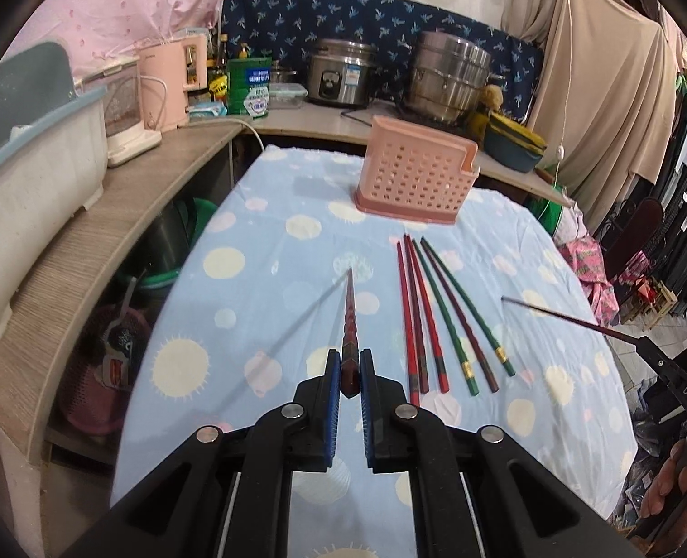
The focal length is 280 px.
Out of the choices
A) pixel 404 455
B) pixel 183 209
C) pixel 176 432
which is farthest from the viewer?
pixel 183 209

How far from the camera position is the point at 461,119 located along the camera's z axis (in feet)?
2.612

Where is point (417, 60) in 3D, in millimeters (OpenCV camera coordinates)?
(240, -726, 689)

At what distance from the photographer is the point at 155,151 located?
17.07 inches

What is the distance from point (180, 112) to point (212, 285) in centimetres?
54.9

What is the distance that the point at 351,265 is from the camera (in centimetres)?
34.9

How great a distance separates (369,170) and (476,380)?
32.1 centimetres

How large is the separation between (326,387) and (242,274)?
251 millimetres

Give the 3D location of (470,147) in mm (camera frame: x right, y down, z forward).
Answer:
(220, -230, 410)

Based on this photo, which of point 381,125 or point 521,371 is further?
point 381,125

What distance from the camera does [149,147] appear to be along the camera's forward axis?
16.95 inches

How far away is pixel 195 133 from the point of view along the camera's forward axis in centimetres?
50.7

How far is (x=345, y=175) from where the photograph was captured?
512mm

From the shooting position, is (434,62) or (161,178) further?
(434,62)

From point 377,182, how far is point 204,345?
32.6 cm

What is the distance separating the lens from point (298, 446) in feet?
0.213

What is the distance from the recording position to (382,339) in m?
0.286
